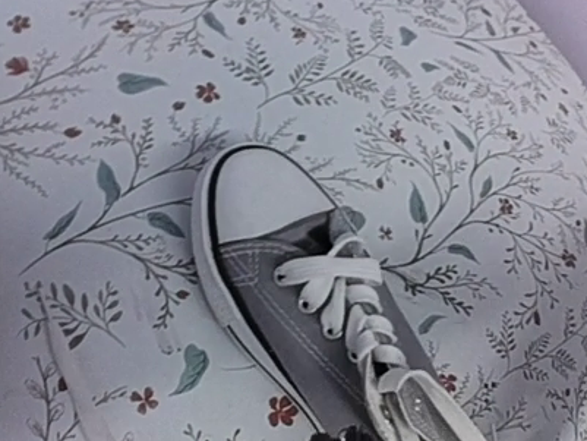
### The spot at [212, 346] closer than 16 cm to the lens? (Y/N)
N

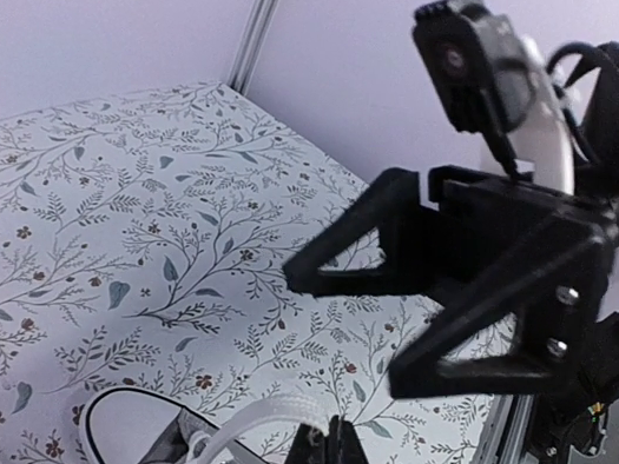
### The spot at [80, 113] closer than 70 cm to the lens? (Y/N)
Y

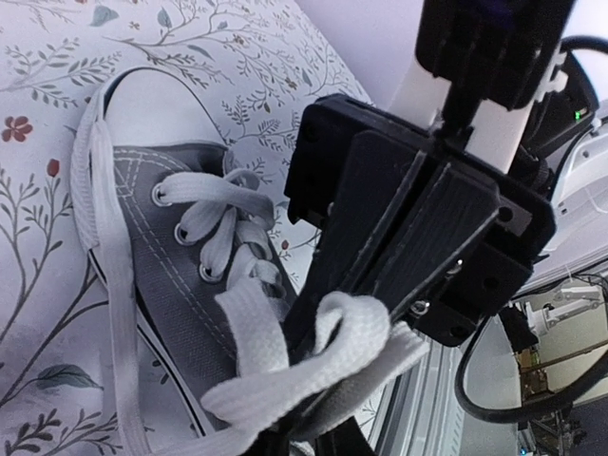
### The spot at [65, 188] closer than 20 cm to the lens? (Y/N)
Y

